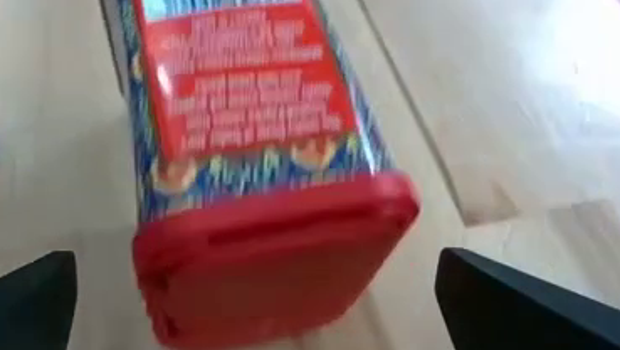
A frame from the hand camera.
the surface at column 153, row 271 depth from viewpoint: 3.2 in.
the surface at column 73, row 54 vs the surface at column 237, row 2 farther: The surface at column 73, row 54.
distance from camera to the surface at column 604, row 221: 6.6 in.
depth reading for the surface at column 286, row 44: 3.9 in.
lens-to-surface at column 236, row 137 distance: 3.4 in.
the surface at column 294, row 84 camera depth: 3.7 in.
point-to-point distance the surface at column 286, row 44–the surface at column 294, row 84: 0.4 in.
